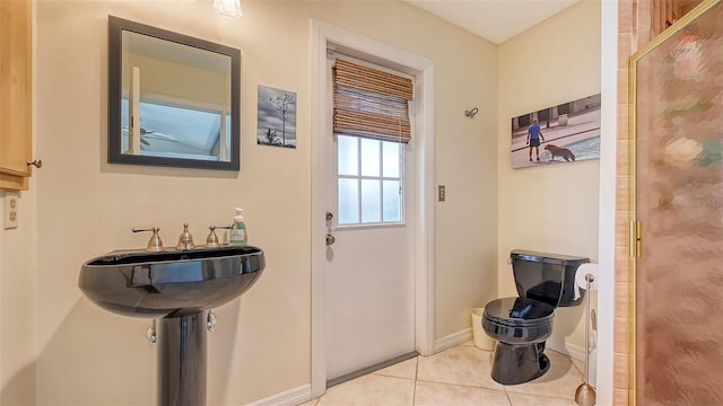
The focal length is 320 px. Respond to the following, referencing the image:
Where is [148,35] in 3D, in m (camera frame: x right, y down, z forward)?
(-0.87, -0.69, 1.30)

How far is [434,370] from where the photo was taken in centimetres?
202

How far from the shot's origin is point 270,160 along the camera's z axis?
1.59m

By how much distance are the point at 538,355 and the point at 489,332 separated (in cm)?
41

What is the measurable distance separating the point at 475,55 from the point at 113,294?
265cm

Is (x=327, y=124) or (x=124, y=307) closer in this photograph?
(x=124, y=307)

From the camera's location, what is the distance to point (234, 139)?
147 centimetres

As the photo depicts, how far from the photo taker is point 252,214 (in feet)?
5.05

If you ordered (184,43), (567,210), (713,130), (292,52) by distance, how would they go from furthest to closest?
(567,210)
(292,52)
(184,43)
(713,130)

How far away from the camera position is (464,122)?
241 centimetres

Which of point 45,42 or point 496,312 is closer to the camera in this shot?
point 45,42

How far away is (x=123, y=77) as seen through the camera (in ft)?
4.09

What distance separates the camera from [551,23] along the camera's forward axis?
2268 millimetres

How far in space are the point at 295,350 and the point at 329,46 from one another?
1.70 metres

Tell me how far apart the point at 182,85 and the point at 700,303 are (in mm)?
2213

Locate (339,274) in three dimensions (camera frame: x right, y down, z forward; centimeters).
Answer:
(-14, 44, 194)

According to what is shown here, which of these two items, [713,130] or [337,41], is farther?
[337,41]

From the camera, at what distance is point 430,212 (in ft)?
7.23

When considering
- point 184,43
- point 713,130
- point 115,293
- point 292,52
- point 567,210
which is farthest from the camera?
point 567,210

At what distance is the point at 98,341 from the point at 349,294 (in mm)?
1209

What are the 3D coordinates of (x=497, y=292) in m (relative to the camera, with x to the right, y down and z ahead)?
(1.12, 0.74, 2.60)

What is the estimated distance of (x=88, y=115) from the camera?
1202 mm

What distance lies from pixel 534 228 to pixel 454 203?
625 mm
